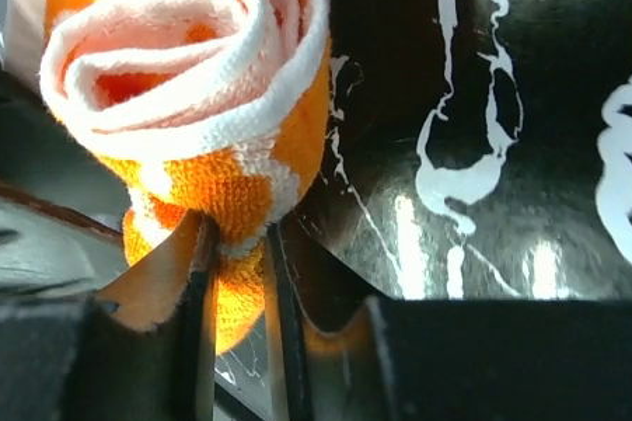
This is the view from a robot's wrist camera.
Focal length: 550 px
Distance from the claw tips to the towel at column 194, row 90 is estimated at 5.2cm.
